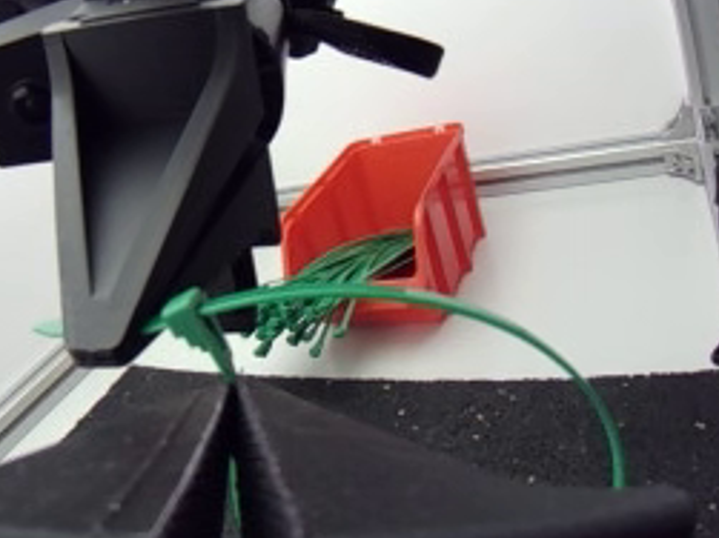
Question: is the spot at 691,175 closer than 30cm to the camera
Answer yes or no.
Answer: no

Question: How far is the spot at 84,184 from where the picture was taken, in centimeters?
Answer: Its depth is about 11.9cm.

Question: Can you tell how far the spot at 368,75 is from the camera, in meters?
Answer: Somewhere near 0.819m.

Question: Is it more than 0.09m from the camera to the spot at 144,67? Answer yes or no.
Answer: yes

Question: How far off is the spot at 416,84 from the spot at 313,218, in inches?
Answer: 10.4in or so.

